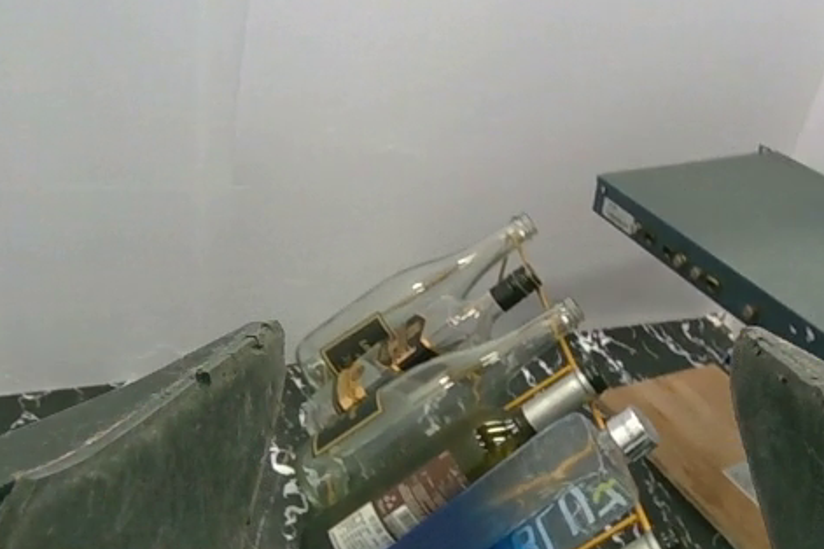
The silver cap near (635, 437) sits 38.4 cm from the gripper's fingertips.
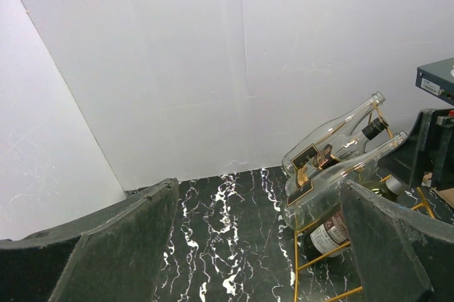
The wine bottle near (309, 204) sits 43.3 cm from the gripper's fingertips.
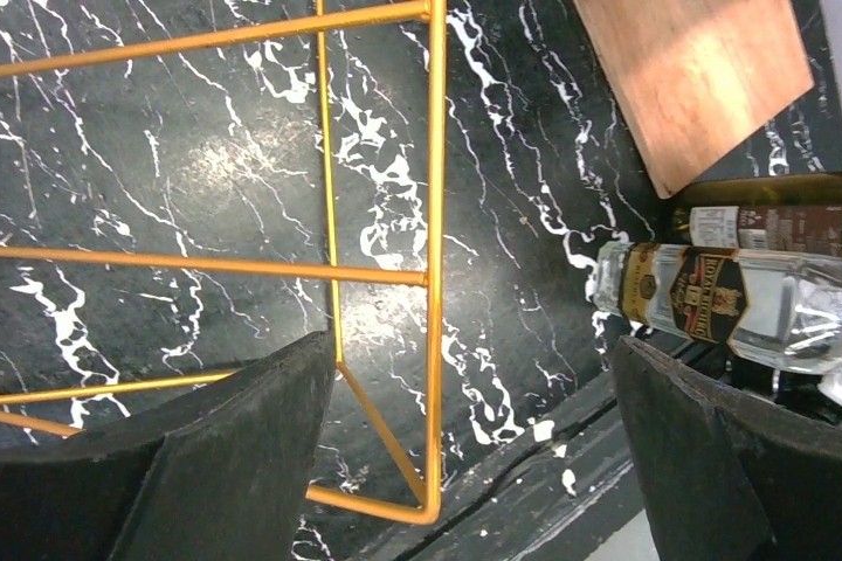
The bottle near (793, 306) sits 22.0 cm from the gripper's fingertips.
